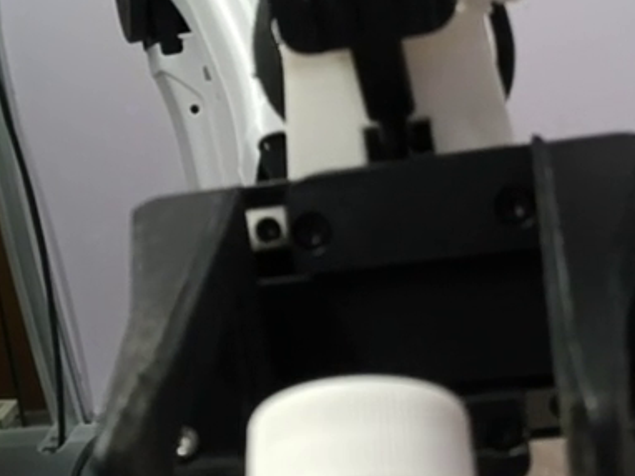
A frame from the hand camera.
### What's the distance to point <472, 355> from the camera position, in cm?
16.7

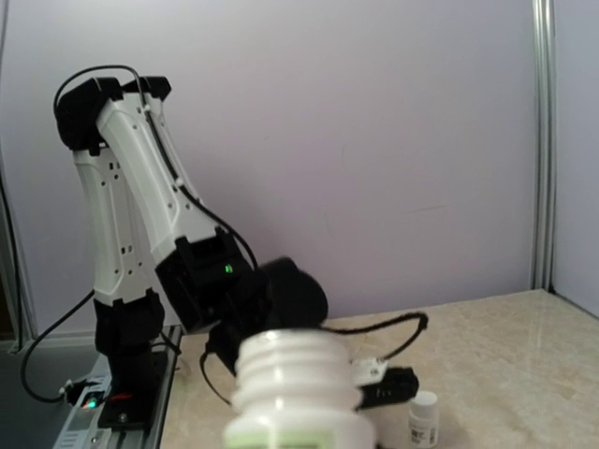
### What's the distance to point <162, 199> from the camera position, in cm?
44.9

